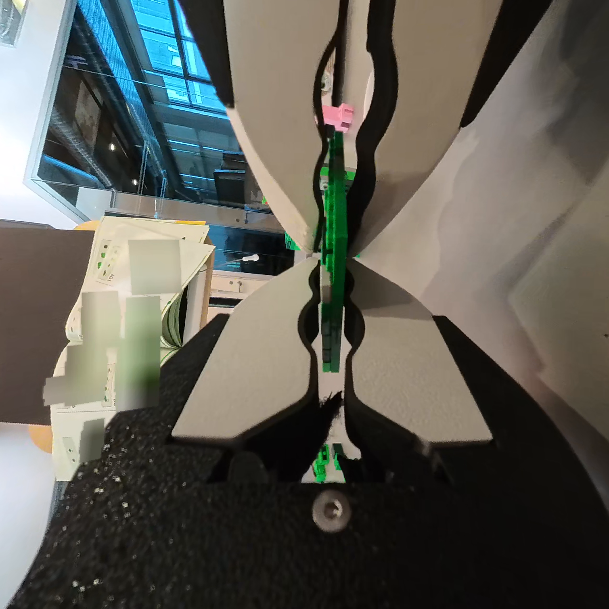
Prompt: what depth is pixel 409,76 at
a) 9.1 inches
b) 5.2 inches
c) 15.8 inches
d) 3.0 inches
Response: d

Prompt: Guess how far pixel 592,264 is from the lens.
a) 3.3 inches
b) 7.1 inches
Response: a

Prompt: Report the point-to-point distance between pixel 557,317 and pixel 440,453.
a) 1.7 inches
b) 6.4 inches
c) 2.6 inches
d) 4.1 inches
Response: c

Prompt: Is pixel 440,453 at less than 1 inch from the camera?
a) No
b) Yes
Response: a

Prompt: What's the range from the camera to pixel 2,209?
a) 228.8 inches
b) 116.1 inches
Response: b

